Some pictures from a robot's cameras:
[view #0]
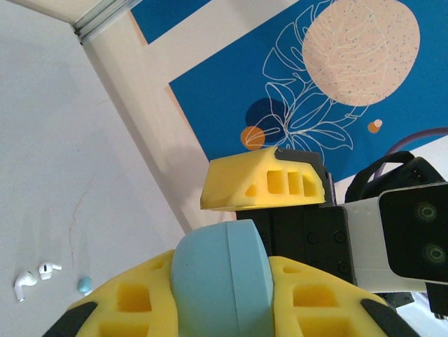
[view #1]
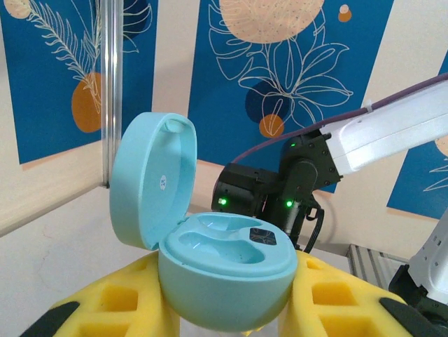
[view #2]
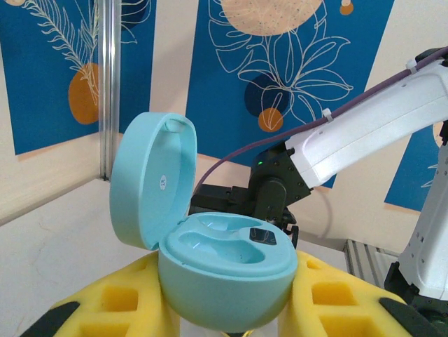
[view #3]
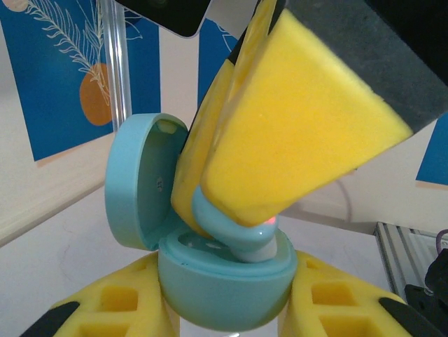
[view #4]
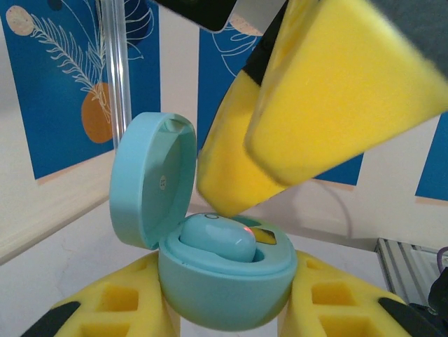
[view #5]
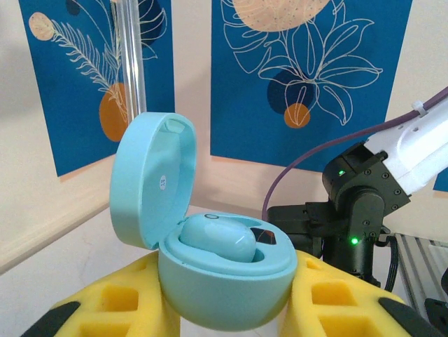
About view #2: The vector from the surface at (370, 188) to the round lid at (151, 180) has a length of 0.693m.
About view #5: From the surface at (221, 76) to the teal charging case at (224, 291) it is 0.686m.
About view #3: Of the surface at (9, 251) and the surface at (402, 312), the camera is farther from the surface at (9, 251).
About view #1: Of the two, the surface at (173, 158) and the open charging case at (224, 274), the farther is the surface at (173, 158).
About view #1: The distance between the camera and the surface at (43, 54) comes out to 0.575m.
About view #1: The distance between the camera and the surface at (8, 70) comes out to 0.518m.
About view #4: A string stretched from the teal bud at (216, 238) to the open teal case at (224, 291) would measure 0.014m.
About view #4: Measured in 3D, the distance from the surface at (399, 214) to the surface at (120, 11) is 0.849m.
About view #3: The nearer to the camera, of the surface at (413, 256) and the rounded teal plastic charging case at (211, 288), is the rounded teal plastic charging case at (211, 288).
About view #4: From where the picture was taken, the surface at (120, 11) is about 0.700m away.
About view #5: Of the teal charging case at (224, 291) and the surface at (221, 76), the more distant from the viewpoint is the surface at (221, 76).
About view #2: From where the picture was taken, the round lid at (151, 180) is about 0.083m away.
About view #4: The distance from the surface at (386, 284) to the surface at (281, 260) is 0.575m.
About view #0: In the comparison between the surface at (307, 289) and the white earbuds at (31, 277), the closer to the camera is the surface at (307, 289).
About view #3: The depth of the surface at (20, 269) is 0.477m.
